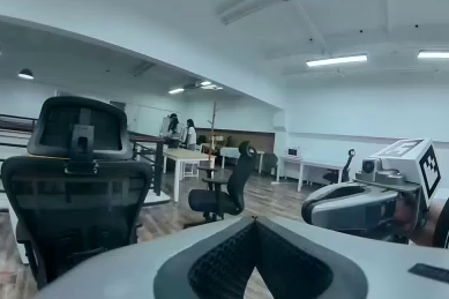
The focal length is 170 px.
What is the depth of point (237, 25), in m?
3.336
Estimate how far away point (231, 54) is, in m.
3.512
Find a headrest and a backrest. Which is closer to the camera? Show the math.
Headrest: pixel (97, 124), depth ~ 44.7 cm
Backrest: pixel (236, 187), depth ~ 176.6 cm
Comparison: 44.7 < 176.6
Answer: headrest
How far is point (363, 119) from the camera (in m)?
3.843
